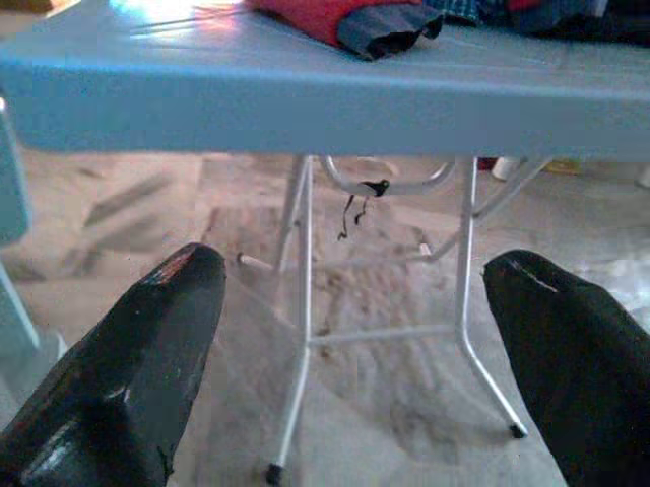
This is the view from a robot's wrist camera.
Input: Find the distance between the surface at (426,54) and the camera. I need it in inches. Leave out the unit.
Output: 9.5
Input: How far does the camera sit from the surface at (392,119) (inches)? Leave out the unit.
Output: 8.2
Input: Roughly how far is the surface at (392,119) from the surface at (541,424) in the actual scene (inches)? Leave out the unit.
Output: 6.4
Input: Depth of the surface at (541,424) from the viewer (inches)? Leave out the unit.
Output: 3.1
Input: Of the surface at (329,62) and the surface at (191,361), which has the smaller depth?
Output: surface at (191,361)
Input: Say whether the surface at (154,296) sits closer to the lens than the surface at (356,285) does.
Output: yes
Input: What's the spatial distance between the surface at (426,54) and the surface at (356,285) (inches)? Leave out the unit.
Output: 34.1
